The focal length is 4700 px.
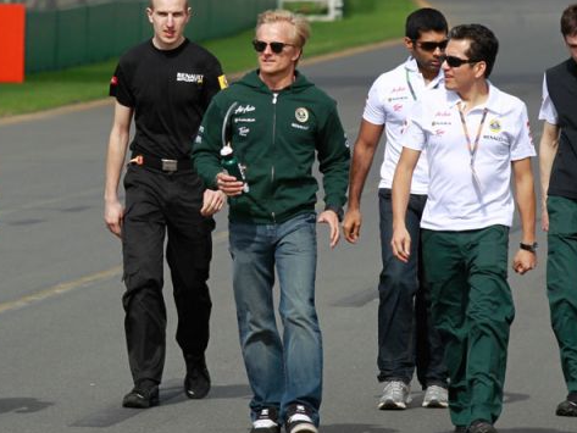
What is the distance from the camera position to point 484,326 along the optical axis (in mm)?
17047

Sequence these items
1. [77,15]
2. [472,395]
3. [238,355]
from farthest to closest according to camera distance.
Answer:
1. [77,15]
2. [238,355]
3. [472,395]

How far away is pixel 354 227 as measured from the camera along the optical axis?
17.7m

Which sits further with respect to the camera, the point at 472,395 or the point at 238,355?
the point at 238,355

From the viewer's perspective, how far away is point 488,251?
17.2m

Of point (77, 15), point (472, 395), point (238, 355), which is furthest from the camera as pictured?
point (77, 15)

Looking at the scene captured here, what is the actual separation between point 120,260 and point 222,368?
7.44 meters

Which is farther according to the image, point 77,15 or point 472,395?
point 77,15

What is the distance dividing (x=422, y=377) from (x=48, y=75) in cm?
4641

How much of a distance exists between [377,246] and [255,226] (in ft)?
44.3

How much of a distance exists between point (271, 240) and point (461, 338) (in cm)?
79

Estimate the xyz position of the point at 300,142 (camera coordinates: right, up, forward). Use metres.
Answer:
(0.04, 0.27, 17.25)

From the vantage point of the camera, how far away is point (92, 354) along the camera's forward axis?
21.8m

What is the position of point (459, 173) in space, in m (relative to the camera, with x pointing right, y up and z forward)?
(0.63, 0.16, 17.25)

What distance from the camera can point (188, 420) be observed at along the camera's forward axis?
18.6m

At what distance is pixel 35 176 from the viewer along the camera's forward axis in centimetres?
3944

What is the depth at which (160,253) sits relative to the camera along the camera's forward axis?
19.1 meters

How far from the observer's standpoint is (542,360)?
21767 millimetres

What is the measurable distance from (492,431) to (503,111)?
123 cm

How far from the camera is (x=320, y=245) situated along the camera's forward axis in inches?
1198

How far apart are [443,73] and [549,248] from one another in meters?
1.54

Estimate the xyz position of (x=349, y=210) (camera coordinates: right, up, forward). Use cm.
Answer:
(23, 2, 1780)

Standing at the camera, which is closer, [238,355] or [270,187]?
[270,187]
